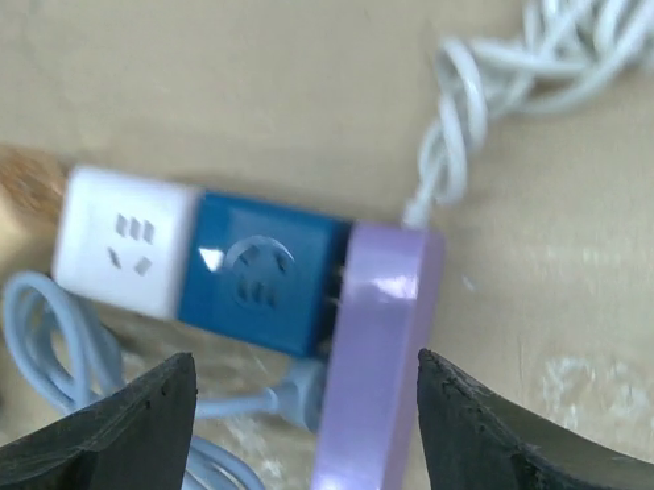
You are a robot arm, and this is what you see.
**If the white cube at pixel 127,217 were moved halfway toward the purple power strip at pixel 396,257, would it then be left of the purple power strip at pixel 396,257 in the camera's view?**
yes

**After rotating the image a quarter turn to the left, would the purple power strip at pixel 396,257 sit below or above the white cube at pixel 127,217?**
above

